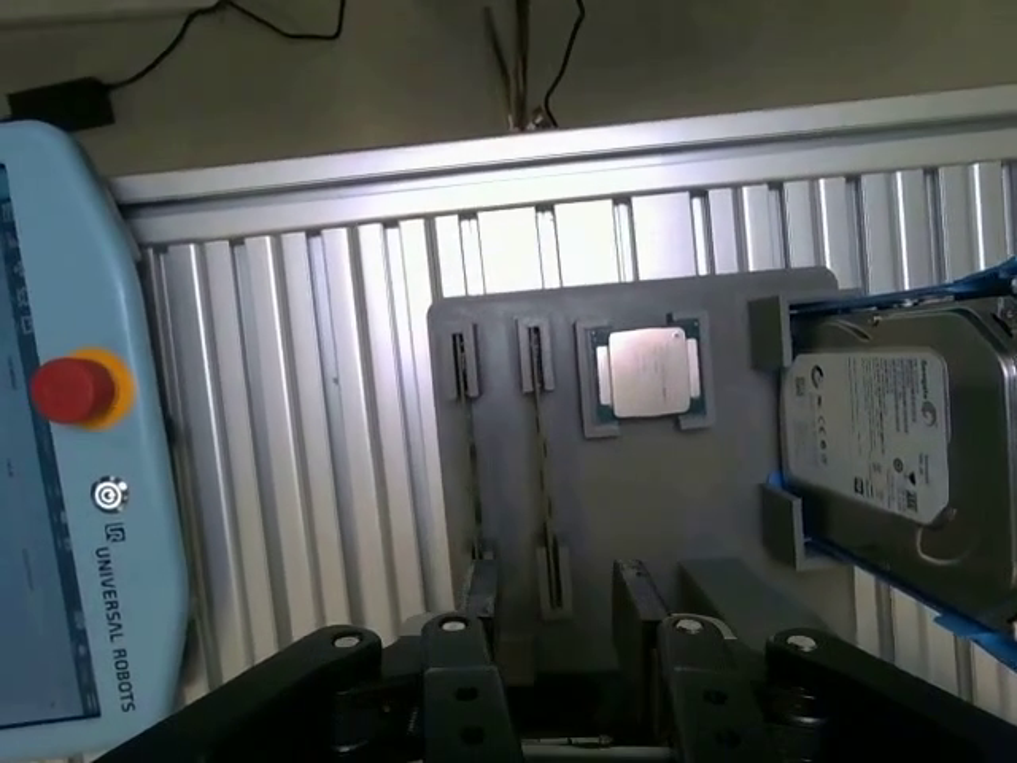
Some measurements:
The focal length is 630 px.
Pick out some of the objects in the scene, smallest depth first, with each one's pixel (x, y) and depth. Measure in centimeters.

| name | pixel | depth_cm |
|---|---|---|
| silver hard drive | [898, 425] | 21.8 |
| black power adapter | [83, 104] | 112.6 |

